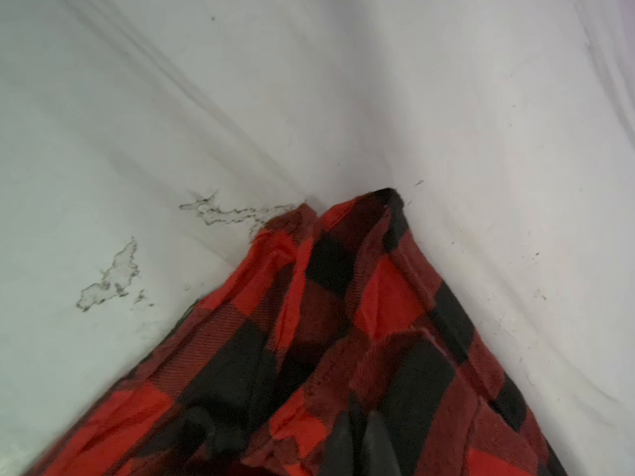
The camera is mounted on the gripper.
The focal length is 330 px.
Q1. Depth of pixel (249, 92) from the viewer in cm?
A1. About 15.4 centimeters.

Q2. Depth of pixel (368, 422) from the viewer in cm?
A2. About 8.5 centimeters.

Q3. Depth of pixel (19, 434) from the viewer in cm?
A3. About 12.6 centimeters.

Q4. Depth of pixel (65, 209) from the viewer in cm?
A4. About 13.0 centimeters.

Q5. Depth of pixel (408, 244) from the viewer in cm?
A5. About 17.1 centimeters.

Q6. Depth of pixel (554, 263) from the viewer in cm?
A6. About 24.6 centimeters.

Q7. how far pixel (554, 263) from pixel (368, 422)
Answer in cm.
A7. Approximately 24.5 centimeters.

